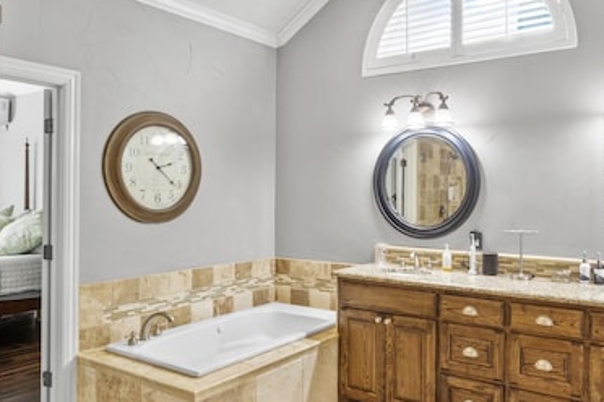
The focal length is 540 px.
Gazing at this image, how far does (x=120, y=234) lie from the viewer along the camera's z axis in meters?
3.48

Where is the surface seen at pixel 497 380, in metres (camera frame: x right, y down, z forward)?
(1.07, 0.98, 2.85)

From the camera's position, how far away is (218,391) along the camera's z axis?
9.03ft

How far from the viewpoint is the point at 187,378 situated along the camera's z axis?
2826 mm

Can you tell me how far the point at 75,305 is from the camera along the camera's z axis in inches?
128

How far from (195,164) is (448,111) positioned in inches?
71.3

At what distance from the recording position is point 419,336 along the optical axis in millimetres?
3145

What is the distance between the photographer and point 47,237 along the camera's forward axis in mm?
3250

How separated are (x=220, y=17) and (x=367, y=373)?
8.95 feet

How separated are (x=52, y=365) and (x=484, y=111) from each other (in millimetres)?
3063

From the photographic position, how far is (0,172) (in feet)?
21.5

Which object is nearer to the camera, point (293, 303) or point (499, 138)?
point (499, 138)

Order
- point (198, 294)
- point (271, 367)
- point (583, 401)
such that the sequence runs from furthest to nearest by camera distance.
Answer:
point (198, 294) > point (271, 367) > point (583, 401)

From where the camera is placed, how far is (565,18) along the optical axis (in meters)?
3.15

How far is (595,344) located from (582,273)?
584 mm

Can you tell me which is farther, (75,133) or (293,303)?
(293,303)

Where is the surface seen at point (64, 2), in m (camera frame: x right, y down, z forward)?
(-1.33, -1.12, 3.20)

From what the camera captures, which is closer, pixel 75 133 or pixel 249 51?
pixel 75 133

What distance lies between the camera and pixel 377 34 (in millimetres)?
3996

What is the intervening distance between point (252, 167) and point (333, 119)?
2.50 feet

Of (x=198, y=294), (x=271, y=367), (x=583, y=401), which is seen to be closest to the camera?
(x=583, y=401)

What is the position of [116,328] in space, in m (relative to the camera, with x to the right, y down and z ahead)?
(-1.13, 0.79, 3.45)

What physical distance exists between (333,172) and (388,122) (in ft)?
2.07
